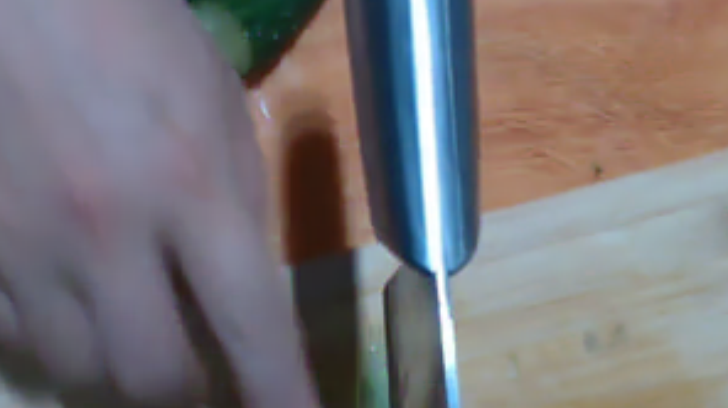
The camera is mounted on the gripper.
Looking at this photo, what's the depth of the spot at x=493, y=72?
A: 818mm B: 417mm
B: 417mm
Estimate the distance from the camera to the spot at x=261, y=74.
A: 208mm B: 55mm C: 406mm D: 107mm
C: 406mm
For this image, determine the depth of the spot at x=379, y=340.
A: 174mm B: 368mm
B: 368mm
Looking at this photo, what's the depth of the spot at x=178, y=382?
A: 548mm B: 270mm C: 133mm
B: 270mm
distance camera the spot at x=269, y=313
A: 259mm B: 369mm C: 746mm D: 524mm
A: 259mm
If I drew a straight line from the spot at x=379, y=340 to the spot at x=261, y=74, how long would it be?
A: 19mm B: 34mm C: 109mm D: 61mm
C: 109mm
